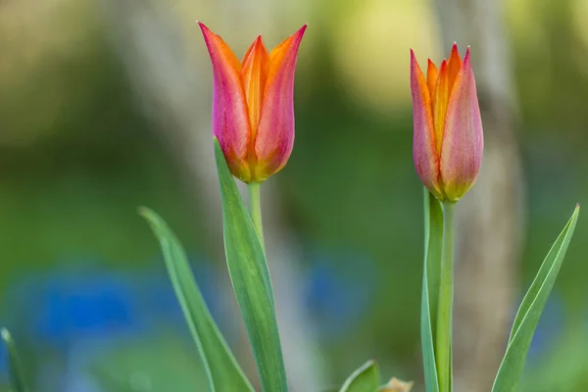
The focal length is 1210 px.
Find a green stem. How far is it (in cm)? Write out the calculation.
Location: (256, 209)
Opposite edges: (252, 182), (264, 251)
Span in pixels = sqrt((264 - 252)^2 + (251 - 182)^2) = 70 px
True span: about 2.8 cm
Distance from the camera = focal length * true span / span in pixels = 1210 * 2.8 / 70 = 48.4 cm
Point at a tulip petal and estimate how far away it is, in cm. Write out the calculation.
Location: (229, 105)
Opposite edges: (204, 24), (243, 179)
Span in pixels = sqrt((243 - 204)^2 + (179 - 24)^2) = 160 px
True span: about 6.3 cm
Distance from the camera = focal length * true span / span in pixels = 1210 * 6.3 / 160 = 47.6 cm
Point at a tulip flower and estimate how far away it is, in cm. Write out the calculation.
Location: (254, 105)
Opposite edges: (256, 181), (258, 36)
Span in pixels = sqrt((258 - 256)^2 + (181 - 36)^2) = 145 px
True span: about 5.8 cm
Distance from the camera = focal length * true span / span in pixels = 1210 * 5.8 / 145 = 48.4 cm
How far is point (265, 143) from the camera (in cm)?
48.1
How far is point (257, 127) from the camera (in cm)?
48.3
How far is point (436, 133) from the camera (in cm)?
49.0
